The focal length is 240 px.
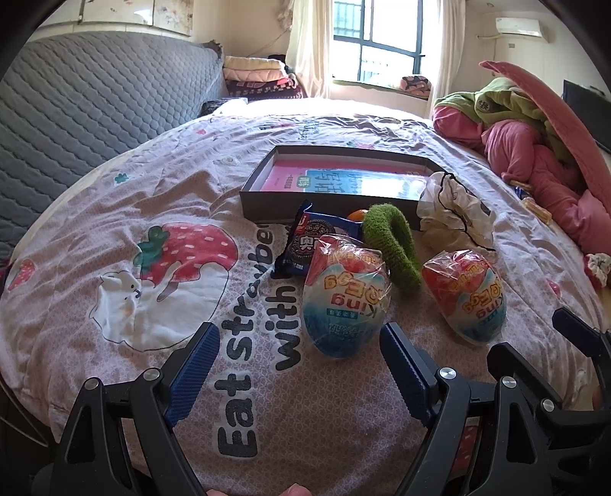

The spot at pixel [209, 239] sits 207 millimetres from the camera.
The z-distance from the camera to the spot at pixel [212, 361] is 99 millimetres.
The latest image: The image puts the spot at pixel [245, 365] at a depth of 132 millimetres.
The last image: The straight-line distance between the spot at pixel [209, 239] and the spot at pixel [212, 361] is 135 millimetres.
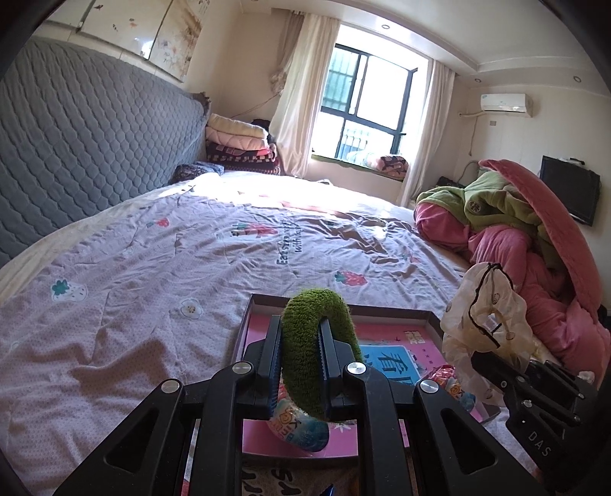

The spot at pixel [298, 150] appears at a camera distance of 2411 millimetres.
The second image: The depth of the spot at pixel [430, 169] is 2685 millimetres.
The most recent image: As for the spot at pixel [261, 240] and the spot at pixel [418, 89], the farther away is the spot at pixel [418, 89].
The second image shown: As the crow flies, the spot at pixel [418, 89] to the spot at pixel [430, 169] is 1363 millimetres.
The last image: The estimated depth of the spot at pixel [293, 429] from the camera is 144 millimetres.
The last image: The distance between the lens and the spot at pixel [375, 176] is 2772 millimetres.
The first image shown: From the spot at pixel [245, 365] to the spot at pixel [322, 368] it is 46 millimetres.
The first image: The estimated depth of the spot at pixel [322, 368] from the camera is 132 millimetres.
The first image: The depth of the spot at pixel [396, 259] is 147 millimetres.
